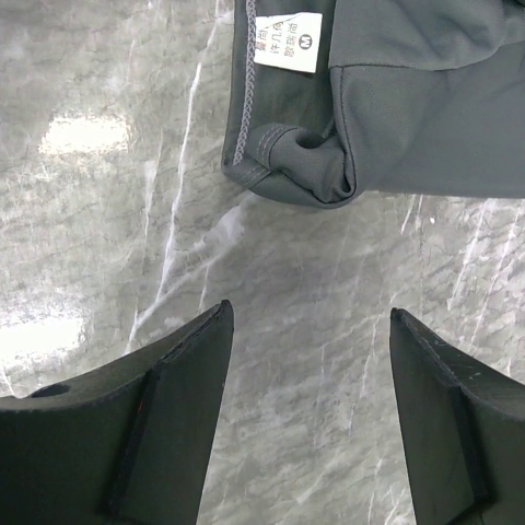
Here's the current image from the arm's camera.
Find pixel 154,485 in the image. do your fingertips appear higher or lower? higher
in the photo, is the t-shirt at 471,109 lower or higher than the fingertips higher
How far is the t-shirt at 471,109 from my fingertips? 18.0 cm
